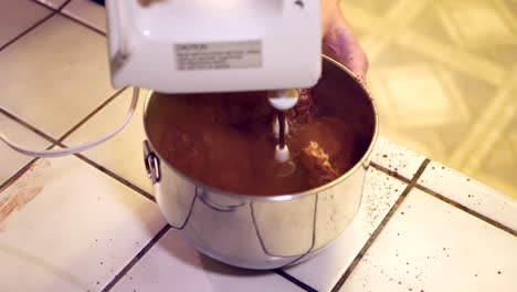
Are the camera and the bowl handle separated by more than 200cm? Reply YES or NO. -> NO
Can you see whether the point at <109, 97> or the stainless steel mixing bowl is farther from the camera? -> point at <109, 97>
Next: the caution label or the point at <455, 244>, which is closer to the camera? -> caution label
